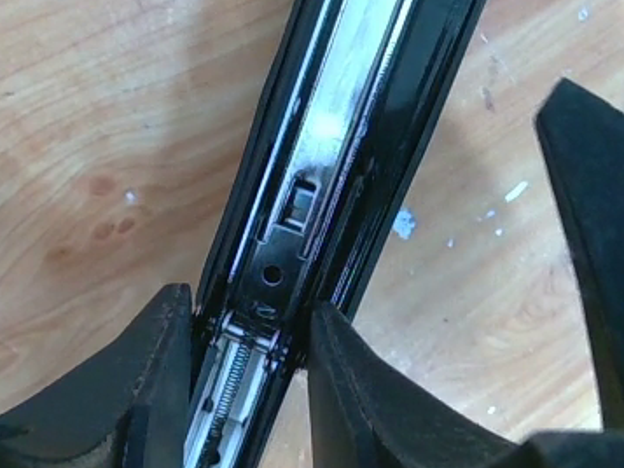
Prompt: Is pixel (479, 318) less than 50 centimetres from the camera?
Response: yep

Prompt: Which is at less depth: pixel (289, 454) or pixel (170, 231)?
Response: Depth-wise, of pixel (289, 454) and pixel (170, 231), the nearer is pixel (170, 231).

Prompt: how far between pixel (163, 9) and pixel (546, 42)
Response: The segment joining pixel (163, 9) and pixel (546, 42) has a length of 11.3 centimetres.

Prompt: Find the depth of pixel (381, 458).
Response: The z-distance from the camera to pixel (381, 458) is 6.7 centimetres.

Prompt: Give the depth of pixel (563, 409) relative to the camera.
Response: The scene depth at pixel (563, 409) is 26.0 centimetres.

